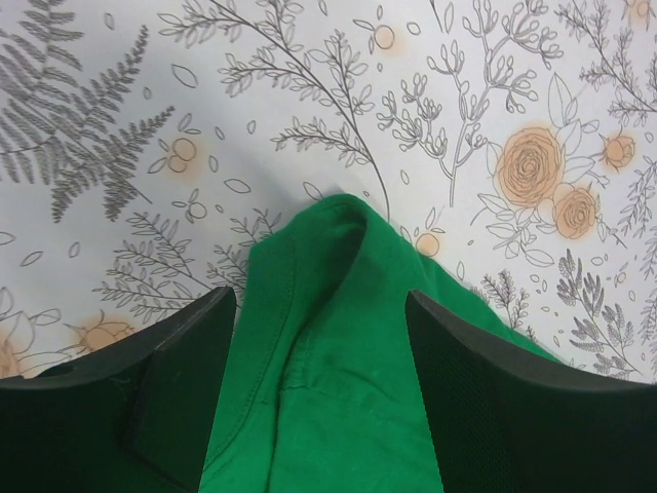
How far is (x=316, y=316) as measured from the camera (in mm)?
181

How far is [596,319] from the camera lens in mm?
235

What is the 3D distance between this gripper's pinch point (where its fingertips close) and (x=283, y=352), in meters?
0.045

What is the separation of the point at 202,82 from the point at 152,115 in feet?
0.074

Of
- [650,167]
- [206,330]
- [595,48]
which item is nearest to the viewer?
[206,330]

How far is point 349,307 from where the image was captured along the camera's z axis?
18.1 cm

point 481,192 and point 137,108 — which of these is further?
point 481,192

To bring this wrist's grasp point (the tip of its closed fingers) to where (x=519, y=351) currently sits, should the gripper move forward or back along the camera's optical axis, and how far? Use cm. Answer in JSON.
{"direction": "back", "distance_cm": 5.9}

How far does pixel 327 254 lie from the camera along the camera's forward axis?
0.175m

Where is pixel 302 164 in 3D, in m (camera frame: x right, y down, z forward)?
(-0.008, -0.036, 0.169)

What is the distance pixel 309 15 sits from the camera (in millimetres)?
156

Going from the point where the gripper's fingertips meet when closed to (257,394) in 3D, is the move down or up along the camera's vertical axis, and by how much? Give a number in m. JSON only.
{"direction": "down", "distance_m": 0.048}

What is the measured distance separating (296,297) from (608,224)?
179 millimetres

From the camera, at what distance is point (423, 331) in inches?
4.92

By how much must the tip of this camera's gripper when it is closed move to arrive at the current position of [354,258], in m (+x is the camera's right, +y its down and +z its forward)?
(0.016, -0.015, 0.026)

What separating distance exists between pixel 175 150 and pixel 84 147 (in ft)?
0.104

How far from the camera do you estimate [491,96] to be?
0.184 meters

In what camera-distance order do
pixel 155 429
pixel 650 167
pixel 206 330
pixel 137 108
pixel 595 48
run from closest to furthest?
pixel 155 429 → pixel 206 330 → pixel 137 108 → pixel 595 48 → pixel 650 167

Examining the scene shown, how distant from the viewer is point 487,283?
20.8 cm

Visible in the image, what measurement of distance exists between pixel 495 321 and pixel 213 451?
0.153 meters

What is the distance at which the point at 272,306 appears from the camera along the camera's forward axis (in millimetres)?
174

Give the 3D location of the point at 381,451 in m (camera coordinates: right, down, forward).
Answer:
(0.032, 0.105, 0.210)

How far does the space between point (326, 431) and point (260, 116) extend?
150mm

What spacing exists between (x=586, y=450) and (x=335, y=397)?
150 mm

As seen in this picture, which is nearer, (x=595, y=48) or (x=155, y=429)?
(x=155, y=429)

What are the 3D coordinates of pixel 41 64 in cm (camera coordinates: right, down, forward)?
(-9.7, -6.5, 13.8)

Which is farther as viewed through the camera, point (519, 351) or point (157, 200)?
point (157, 200)
